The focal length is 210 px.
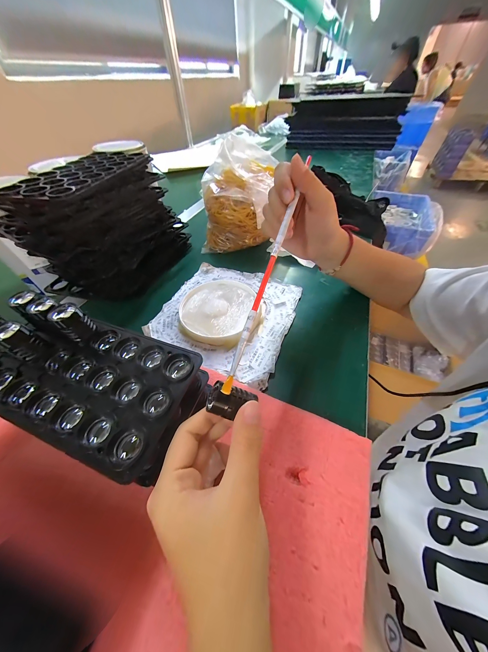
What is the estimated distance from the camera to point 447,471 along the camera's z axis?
0.642 ft

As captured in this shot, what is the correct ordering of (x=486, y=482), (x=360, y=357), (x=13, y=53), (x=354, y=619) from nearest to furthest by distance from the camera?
(x=354, y=619) < (x=486, y=482) < (x=360, y=357) < (x=13, y=53)

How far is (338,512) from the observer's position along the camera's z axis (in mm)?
167

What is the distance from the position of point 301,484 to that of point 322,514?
0.93 inches

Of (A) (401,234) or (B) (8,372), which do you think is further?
(A) (401,234)

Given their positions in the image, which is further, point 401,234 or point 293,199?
point 401,234

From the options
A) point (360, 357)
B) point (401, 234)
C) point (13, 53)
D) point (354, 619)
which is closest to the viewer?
point (354, 619)

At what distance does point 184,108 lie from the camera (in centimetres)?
102.0

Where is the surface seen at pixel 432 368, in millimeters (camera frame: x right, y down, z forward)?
(679, 153, 746)

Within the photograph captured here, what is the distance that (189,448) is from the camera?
0.472 feet

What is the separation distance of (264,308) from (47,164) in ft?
1.48

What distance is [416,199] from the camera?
134.3cm

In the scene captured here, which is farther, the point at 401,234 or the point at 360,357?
the point at 401,234

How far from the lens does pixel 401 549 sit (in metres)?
0.19

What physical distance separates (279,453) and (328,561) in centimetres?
7.4

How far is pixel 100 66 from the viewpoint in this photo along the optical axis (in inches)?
54.29

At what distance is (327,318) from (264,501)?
23.9 cm

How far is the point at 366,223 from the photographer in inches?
18.74

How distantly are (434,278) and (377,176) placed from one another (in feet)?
7.33

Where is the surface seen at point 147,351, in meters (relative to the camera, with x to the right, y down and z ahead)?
(-0.089, 0.024, 0.190)

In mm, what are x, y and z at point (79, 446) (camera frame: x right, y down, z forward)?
(-112, 82, 141)

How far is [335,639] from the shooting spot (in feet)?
0.43

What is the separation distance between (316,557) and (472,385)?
26.3 centimetres
